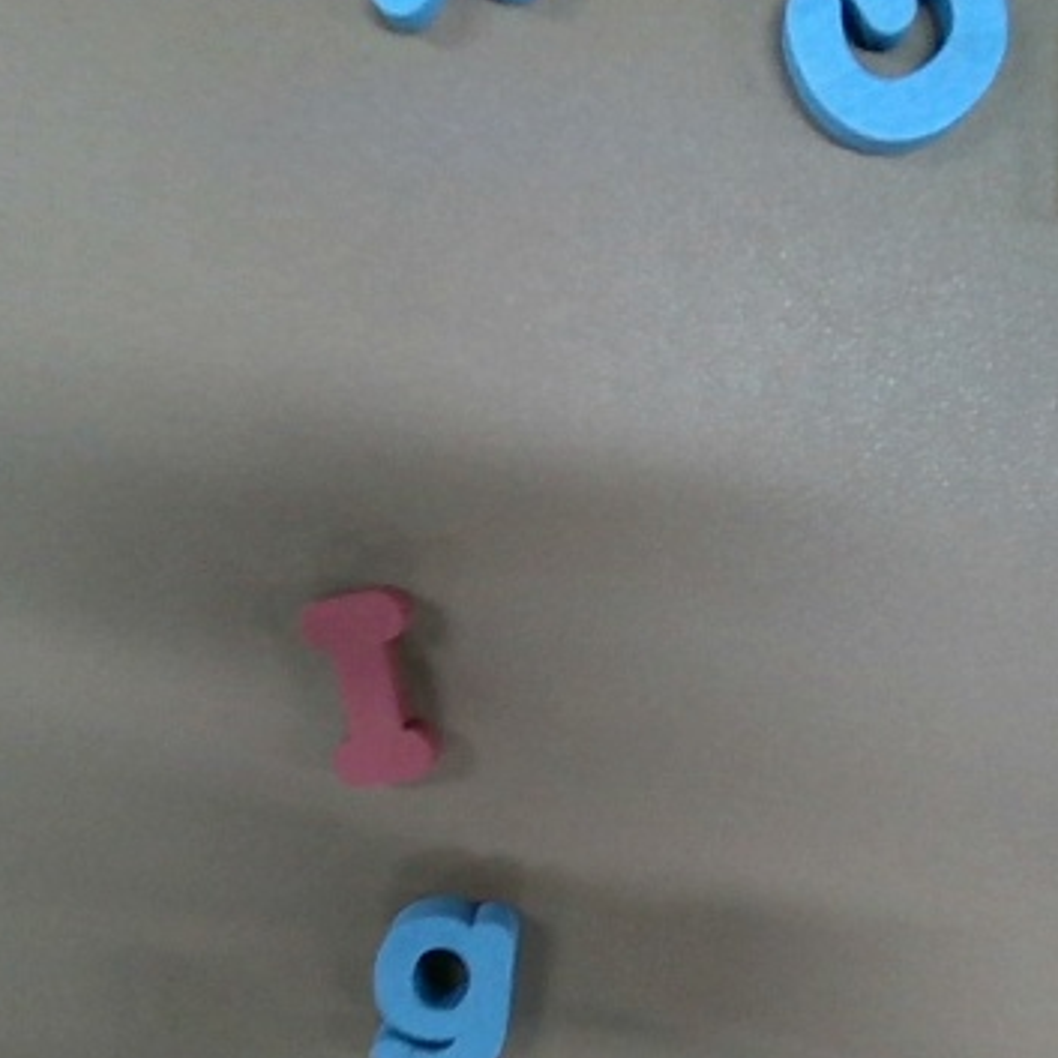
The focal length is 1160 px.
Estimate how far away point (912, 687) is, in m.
0.196
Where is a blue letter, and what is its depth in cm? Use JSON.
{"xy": [867, 112], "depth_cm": 17.2}
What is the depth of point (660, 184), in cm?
18.0
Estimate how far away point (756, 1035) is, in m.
0.209
